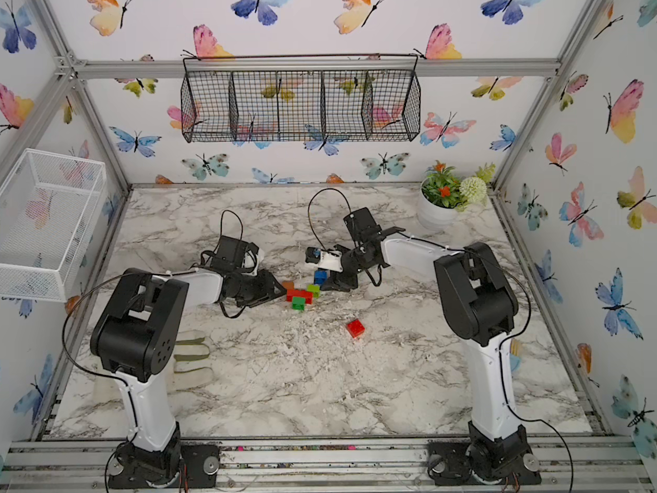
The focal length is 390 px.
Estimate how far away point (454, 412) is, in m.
0.82
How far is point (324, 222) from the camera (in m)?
1.15
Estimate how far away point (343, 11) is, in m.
0.88
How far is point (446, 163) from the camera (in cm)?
102.6
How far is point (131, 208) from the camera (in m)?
1.19
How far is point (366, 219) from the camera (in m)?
0.87
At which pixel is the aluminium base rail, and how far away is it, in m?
(30, 468), 0.761 m
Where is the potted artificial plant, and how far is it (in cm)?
(444, 195), 100.8 cm
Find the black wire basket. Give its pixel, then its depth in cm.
(241, 98), 100.2 cm
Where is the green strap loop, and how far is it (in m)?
(187, 356), 0.890 m
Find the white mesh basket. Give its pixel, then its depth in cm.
(39, 225), 88.0 cm
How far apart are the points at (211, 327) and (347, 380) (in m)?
0.34
